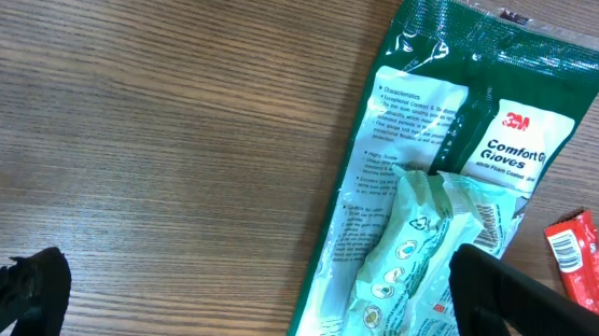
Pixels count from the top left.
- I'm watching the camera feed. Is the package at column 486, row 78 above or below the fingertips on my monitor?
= Above
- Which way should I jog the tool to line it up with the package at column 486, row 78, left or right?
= right
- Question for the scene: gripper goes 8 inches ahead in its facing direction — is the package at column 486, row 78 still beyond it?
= No
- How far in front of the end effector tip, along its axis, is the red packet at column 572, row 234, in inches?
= 5
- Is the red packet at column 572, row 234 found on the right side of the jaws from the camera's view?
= Yes
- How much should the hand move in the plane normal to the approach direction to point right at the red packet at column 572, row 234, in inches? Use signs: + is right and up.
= 8, -4
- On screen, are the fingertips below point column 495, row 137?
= Yes
